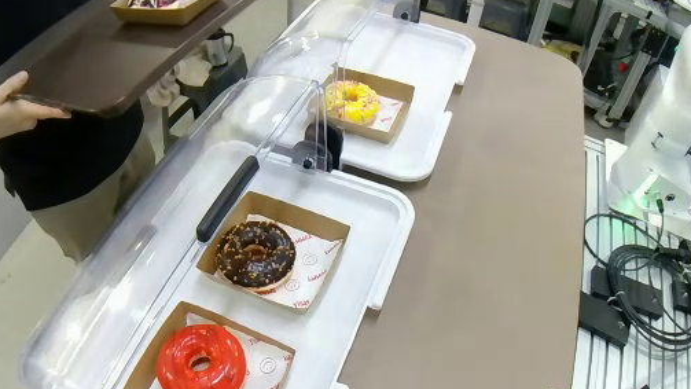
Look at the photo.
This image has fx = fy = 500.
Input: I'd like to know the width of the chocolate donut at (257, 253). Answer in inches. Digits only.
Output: 3.6
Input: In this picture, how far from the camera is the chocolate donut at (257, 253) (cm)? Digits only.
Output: 57.0
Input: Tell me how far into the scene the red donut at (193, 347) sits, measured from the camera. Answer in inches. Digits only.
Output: 19.1
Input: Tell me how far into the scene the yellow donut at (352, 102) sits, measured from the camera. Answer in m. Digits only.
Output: 0.747
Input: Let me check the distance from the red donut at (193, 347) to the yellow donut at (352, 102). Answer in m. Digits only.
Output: 0.455
